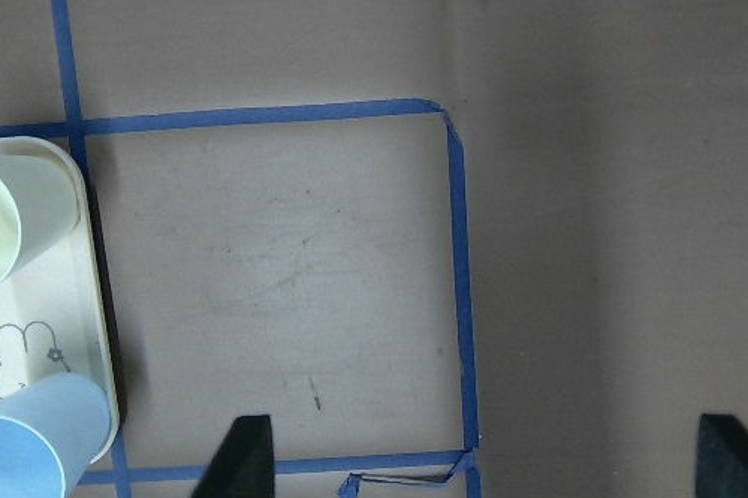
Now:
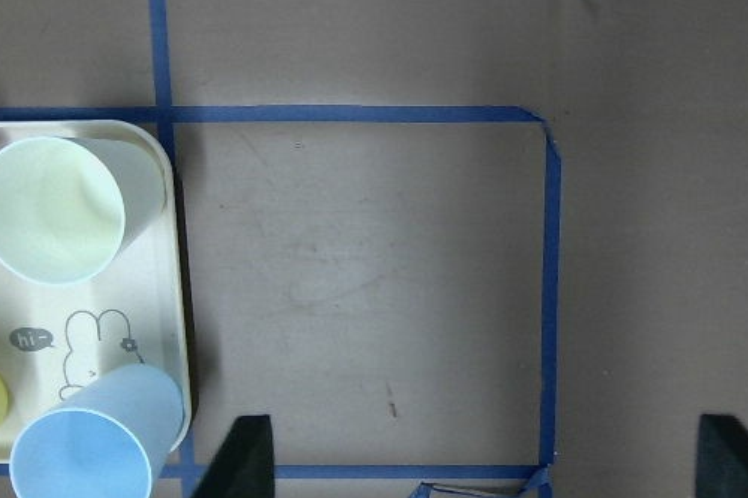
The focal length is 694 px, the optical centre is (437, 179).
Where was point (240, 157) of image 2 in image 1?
[150, 165]
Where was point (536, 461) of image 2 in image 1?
[461, 446]
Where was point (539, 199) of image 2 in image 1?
[444, 188]
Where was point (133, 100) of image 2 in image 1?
[45, 117]
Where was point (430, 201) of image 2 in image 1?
[338, 196]
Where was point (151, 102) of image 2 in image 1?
[62, 117]
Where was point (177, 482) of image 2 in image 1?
[110, 487]
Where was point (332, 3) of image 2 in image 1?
[229, 10]
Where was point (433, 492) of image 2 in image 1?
[361, 483]
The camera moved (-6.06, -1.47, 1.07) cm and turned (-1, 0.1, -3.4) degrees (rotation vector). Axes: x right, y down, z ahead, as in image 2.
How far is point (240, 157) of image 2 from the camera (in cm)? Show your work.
Same point in image 1: (150, 165)
Lens distortion: small
With the camera's turn undone = (150, 165) rotated by (1, -0.1, 3.4) degrees = (150, 136)
Shift in x = 150 - 240 = -90 px
Pixels from centre = 150 - 437 = -287 px
Depth = (focal length * move right - pixels from centre * move ahead) / shift = (694 * (-6.06) - (-287) * 1.07) / (-90) = (-4205.64 - (-307.09)) / (-90) = -3898.55 / (-90) = 43.3 cm
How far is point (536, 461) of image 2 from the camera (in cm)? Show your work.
Same point in image 1: (461, 446)
Lens distortion: small
With the camera's turn undone = (461, 446) rotated by (1, -0.1, 3.4) degrees = (444, 433)
Shift in x = 444 - 536 = -92 px
Pixels from centre = 444 - 437 = 7 px
Depth = (focal length * move right - pixels from centre * move ahead) / shift = (694 * (-6.06) - 7 * 1.07) / (-92) = (-4205.64 - 7.49) / (-92) = -4213.13 / (-92) = 45.8 cm
